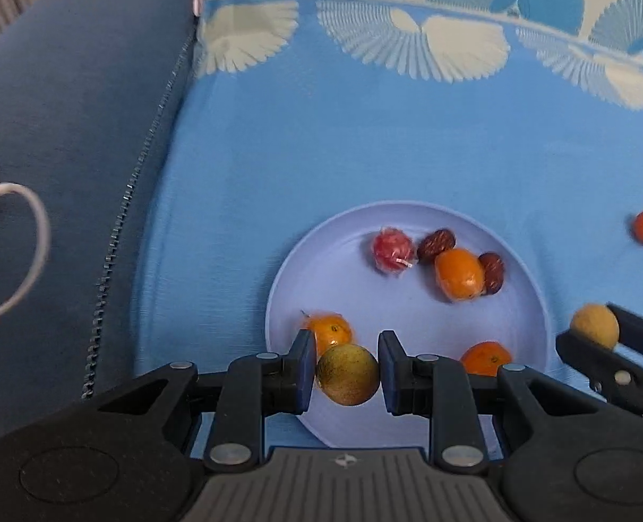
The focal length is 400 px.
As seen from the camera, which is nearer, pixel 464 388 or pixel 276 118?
pixel 464 388

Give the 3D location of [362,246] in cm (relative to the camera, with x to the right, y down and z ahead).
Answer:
(3.1, -1.1, 30.3)

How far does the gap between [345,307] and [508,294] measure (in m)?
0.128

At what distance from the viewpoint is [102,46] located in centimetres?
25.8

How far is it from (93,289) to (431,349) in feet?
0.782

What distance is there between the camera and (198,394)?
0.095 metres

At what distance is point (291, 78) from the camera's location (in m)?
0.423

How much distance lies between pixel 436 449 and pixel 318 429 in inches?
6.96

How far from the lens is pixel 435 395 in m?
0.084

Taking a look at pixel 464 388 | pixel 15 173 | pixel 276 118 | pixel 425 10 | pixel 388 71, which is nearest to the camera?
pixel 464 388

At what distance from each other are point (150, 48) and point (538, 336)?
1.395 feet

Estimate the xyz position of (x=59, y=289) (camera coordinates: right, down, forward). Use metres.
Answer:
(-0.156, 0.019, 0.196)

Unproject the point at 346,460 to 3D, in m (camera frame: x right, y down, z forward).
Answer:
(0.004, 0.034, 0.061)

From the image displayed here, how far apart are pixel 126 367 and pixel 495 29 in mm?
622

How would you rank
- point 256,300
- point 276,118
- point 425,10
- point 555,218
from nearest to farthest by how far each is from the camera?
point 256,300 < point 555,218 < point 276,118 < point 425,10

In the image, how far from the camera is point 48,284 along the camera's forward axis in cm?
18.5

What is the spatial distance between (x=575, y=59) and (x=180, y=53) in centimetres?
57.3

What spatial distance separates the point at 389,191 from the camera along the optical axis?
345mm

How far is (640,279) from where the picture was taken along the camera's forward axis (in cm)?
29.4

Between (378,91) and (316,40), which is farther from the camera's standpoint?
(316,40)

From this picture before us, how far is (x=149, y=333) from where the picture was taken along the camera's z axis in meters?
0.259

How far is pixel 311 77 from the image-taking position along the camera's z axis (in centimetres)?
42.4

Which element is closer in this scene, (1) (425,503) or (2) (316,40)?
(1) (425,503)
